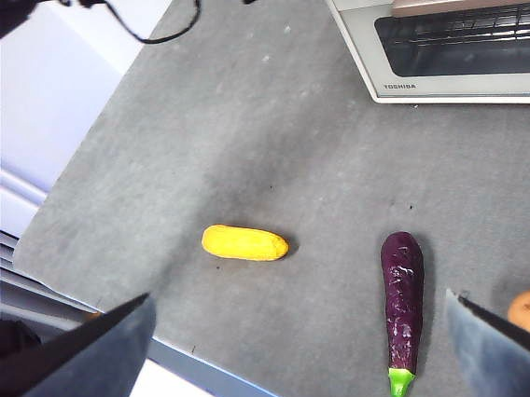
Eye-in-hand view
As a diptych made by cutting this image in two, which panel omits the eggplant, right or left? left
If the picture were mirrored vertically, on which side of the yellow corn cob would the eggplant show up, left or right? right
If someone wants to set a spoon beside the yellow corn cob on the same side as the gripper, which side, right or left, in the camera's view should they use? right
